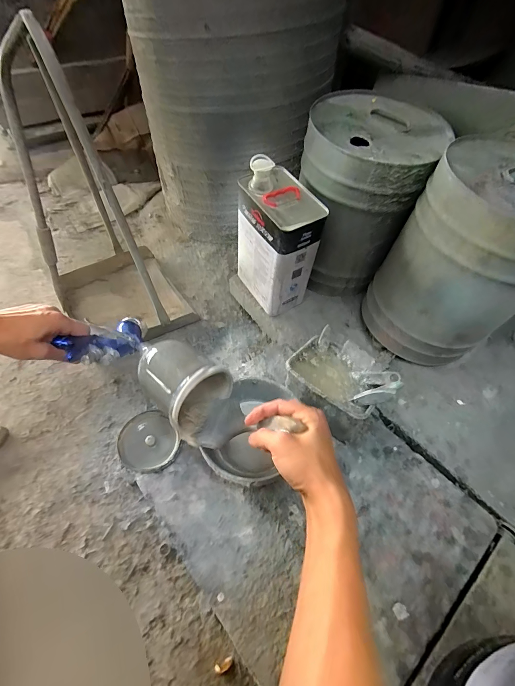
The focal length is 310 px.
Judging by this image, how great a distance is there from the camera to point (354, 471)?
530 millimetres

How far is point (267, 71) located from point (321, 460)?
719 mm

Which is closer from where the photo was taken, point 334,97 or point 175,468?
point 175,468

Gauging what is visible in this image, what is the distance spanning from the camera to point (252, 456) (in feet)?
1.741

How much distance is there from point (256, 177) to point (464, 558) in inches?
27.04

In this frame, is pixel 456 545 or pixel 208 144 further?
pixel 208 144

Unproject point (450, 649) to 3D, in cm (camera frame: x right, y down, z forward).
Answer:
(24.2, 38.5, 39.5)

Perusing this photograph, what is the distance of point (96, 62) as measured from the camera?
115.1cm

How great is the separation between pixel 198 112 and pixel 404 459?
0.804 meters

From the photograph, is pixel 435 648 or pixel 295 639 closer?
pixel 295 639

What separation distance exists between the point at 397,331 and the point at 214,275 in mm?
505

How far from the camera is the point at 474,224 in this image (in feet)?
1.393

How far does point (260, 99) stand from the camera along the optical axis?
65.5 centimetres

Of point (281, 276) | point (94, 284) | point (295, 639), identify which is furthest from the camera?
point (94, 284)

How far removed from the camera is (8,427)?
0.631 metres

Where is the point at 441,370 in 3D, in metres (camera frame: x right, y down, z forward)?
(0.389, 0.057, 0.666)

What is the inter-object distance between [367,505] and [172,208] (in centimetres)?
88.1

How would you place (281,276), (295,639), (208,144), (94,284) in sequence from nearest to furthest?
1. (295,639)
2. (281,276)
3. (208,144)
4. (94,284)

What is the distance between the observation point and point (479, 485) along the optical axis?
523 millimetres

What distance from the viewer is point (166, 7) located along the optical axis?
0.532 metres

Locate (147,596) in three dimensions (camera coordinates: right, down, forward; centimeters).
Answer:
(-16.8, 38.6, 47.9)

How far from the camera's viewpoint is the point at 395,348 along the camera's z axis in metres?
0.674

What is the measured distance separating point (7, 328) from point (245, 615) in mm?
469
